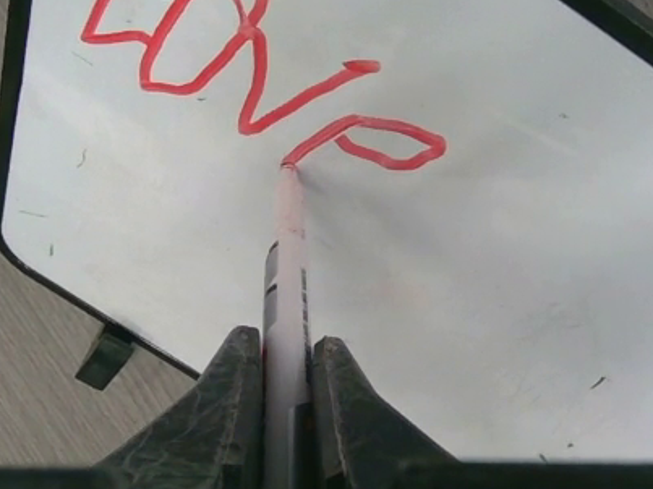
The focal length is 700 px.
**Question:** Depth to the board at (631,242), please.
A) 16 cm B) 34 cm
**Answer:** A

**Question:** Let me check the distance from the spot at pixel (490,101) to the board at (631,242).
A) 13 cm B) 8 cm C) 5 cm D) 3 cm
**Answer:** C

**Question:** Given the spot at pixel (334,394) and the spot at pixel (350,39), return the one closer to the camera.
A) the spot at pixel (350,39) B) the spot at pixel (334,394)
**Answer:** B

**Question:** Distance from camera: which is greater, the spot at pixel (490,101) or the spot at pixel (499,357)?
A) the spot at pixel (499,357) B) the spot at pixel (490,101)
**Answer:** A

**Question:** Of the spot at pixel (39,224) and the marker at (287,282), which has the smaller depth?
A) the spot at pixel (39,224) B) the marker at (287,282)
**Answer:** B

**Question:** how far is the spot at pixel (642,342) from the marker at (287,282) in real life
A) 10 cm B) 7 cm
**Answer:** A

